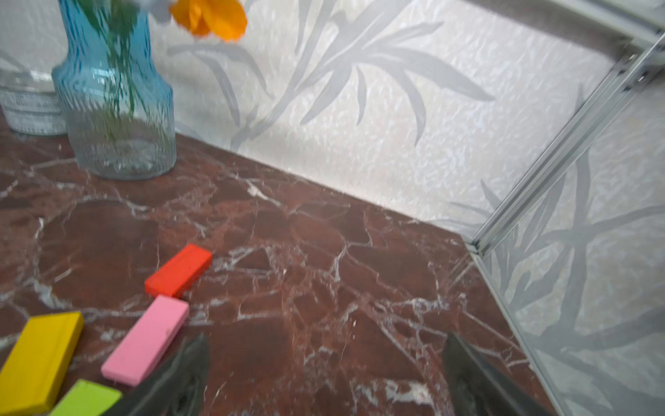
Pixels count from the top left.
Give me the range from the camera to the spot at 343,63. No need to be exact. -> About 431 mm
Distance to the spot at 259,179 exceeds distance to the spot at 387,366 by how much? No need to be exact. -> About 194 mm
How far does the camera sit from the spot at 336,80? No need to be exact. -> About 445 mm
